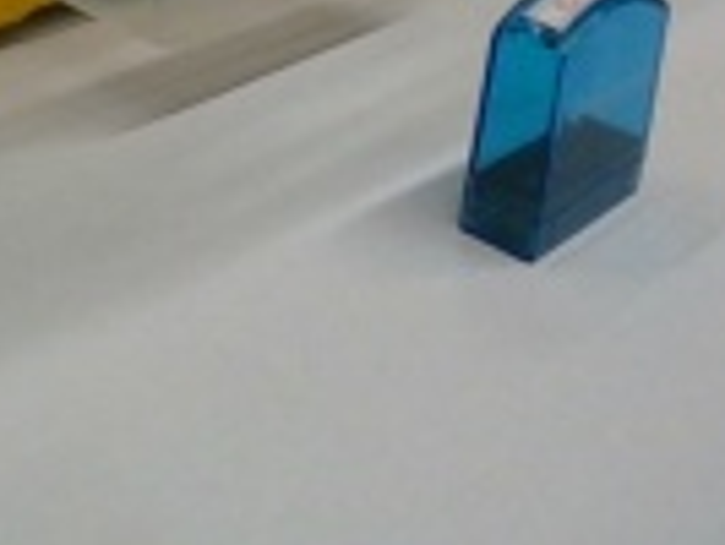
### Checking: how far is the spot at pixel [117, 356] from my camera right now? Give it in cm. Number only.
23.9

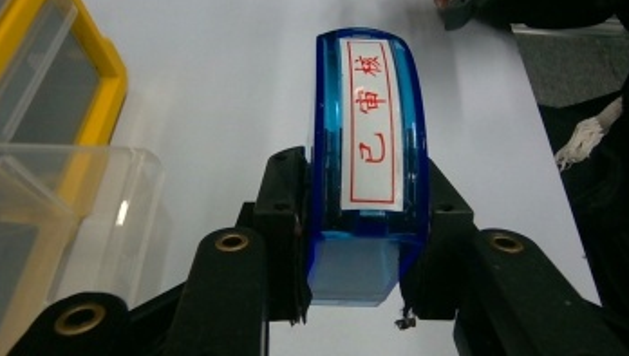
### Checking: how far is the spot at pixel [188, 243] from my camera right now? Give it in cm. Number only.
27.4

